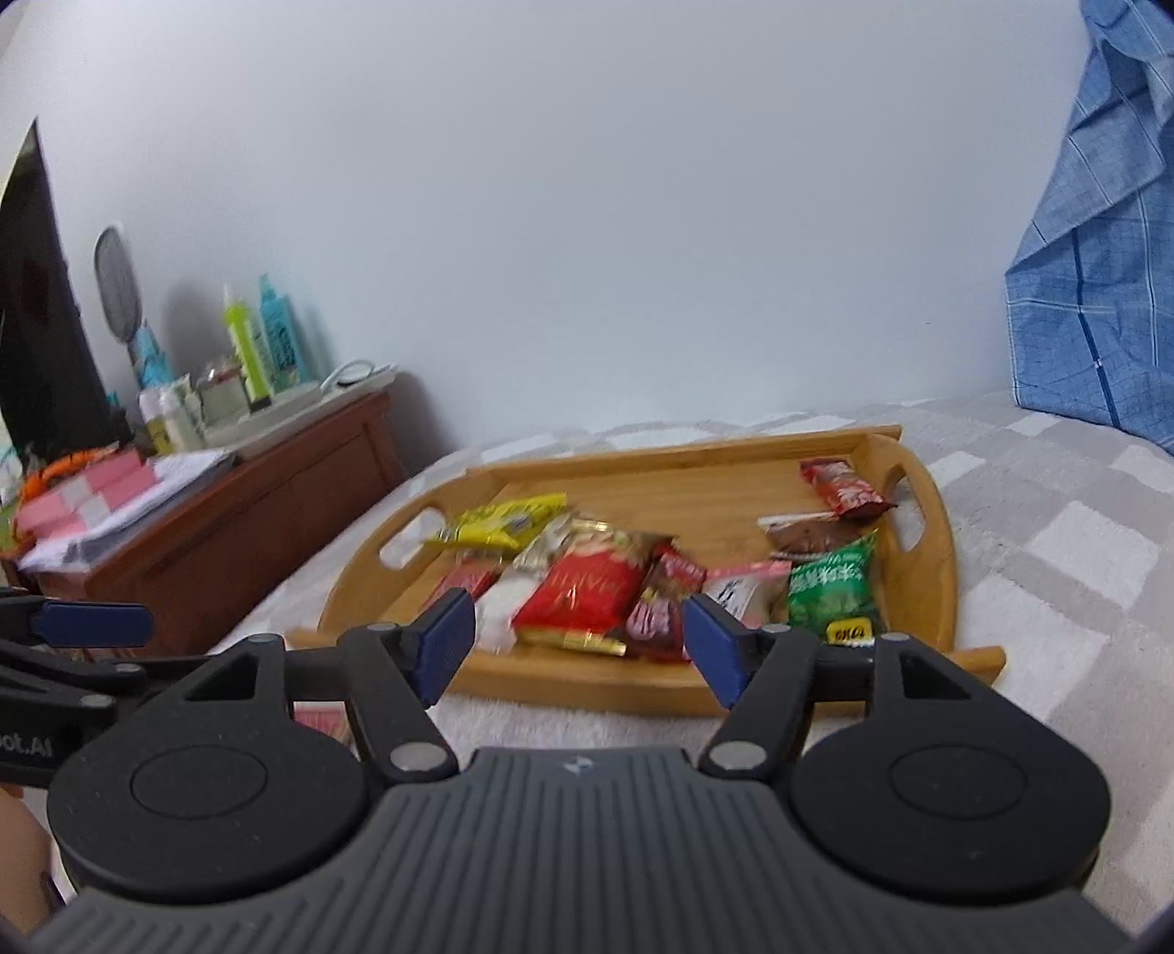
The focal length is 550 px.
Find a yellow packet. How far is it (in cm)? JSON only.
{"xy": [507, 525], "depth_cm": 36.4}
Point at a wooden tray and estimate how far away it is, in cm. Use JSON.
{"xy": [706, 494], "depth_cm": 38.3}
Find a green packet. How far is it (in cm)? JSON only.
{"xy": [829, 601], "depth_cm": 21.4}
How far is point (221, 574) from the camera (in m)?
0.453
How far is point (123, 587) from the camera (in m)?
0.347
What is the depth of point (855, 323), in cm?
55.1
